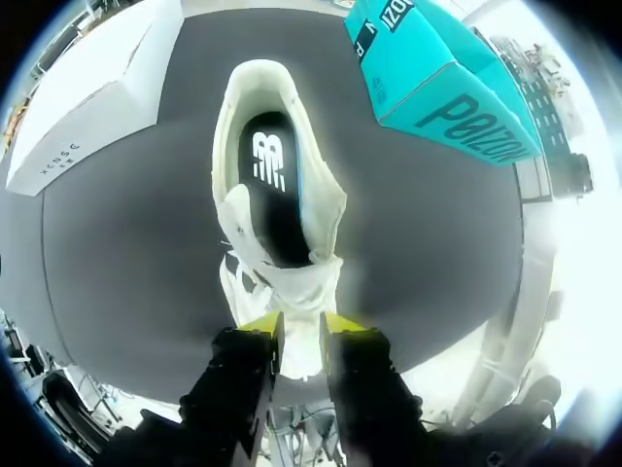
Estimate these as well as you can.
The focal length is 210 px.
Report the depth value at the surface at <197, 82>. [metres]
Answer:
It's roughly 0.19m from the lens.
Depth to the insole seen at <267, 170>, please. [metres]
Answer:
Depth: 0.18m.
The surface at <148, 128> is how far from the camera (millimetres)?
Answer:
The surface at <148, 128> sits about 182mm away.
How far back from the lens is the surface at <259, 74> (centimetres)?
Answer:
It's 11cm away.
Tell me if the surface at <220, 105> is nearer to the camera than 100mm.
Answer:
no
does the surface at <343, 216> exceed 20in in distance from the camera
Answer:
no
